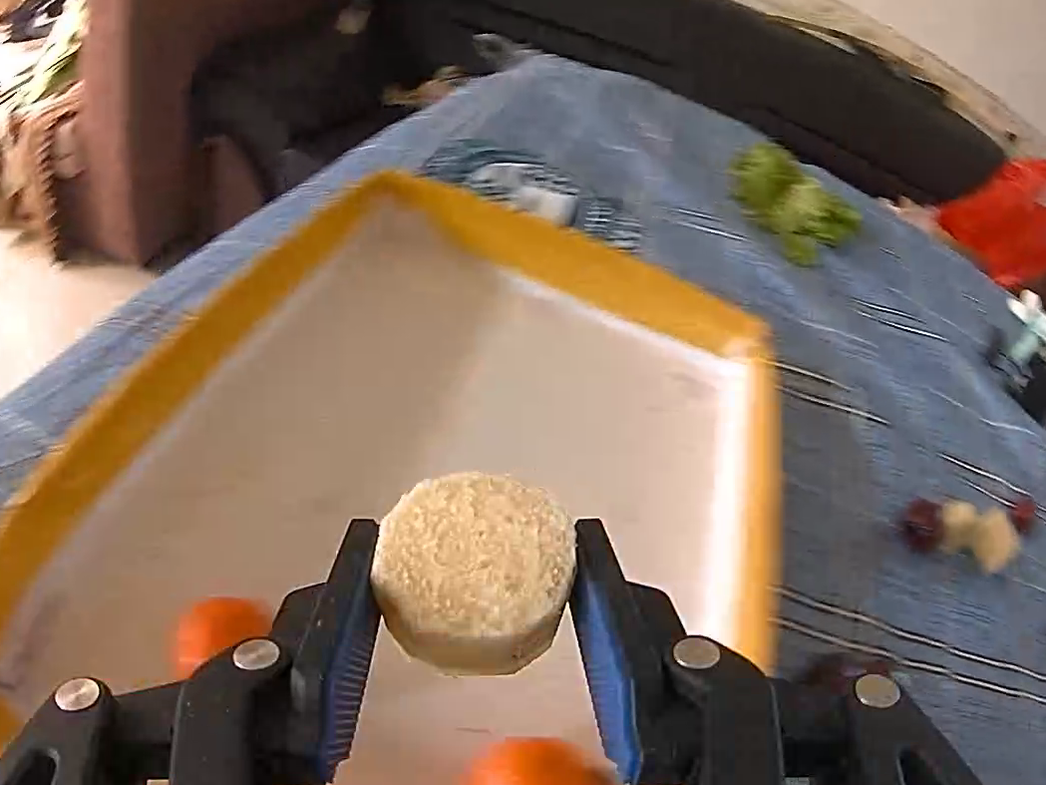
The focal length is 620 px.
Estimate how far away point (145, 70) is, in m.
1.014
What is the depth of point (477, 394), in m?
0.276
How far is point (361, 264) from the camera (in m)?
0.316
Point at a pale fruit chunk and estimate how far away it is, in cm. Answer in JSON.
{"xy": [471, 576], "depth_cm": 9.8}
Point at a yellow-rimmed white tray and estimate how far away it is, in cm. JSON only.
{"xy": [421, 332], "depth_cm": 29.5}
